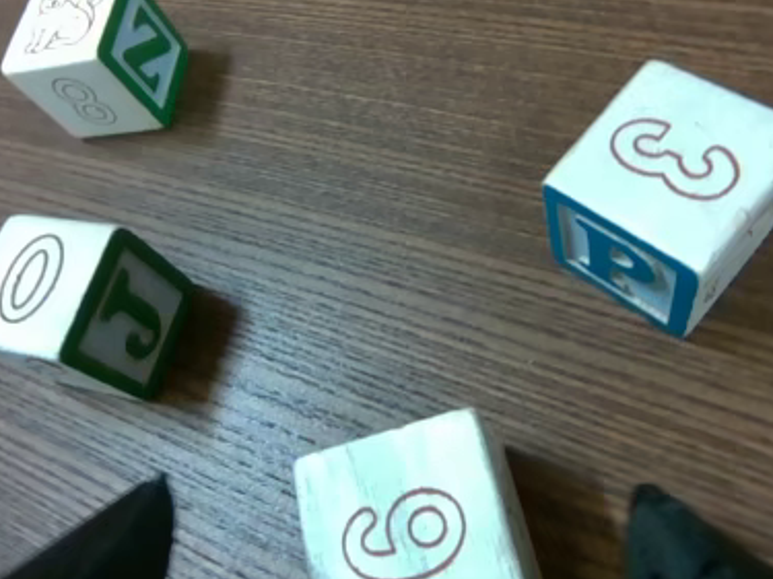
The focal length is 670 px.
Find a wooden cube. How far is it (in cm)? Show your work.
Position in the image: (73, 305)
Opposite edges: (50, 371), (107, 225)
Size in pixels = √((107 − 50)² + (371 − 225)²) = 157 px
Real size ≈ 3.0 cm
Depth = focal length × real size / size in pixels = 670 × 3.0 / 157 = 12.8 cm
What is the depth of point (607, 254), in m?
0.115
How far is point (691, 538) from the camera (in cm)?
7.5
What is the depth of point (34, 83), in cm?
17.1
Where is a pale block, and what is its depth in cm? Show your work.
Position in the image: (668, 186)
Opposite edges: (603, 289), (731, 92)
Size in pixels = √((731 − 603)² + (289 − 92)²) = 235 px
Real size ≈ 4.0 cm
Depth = focal length × real size / size in pixels = 670 × 4.0 / 235 = 11.4 cm
